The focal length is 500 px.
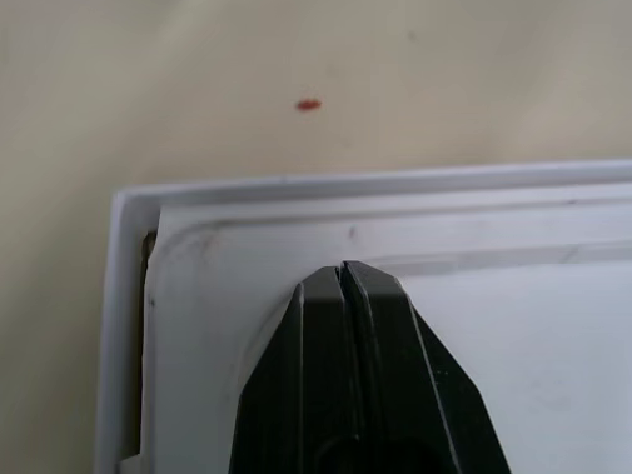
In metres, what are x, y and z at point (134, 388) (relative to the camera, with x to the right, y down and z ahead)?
(-0.037, 0.031, 0.101)

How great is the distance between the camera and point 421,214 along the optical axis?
0.357 ft

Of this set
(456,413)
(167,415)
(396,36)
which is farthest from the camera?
(396,36)

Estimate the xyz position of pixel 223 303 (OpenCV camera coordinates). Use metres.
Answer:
(-0.018, 0.013, 0.097)

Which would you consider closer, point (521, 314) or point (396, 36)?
point (521, 314)

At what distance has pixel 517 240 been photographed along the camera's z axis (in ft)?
0.35

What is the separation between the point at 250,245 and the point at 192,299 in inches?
0.63

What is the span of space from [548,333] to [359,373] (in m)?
0.06

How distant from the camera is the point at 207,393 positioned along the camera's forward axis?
0.298 feet

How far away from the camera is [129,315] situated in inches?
4.16

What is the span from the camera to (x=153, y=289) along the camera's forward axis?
0.10m

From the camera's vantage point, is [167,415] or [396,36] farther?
[396,36]

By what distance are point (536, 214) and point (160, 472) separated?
3.61 inches

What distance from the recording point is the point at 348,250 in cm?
10.5

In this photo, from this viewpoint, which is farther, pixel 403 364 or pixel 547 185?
pixel 547 185

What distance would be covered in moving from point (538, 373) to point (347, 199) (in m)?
0.06

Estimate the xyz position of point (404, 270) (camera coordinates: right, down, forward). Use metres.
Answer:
(0.019, 0.007, 0.108)

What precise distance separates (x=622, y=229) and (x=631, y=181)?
1.6 centimetres

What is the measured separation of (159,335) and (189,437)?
0.064 feet

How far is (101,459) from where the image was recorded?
3.70 inches

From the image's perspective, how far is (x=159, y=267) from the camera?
0.318 feet

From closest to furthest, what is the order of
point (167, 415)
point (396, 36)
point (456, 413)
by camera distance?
point (456, 413) < point (167, 415) < point (396, 36)

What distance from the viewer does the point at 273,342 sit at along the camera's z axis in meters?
0.07
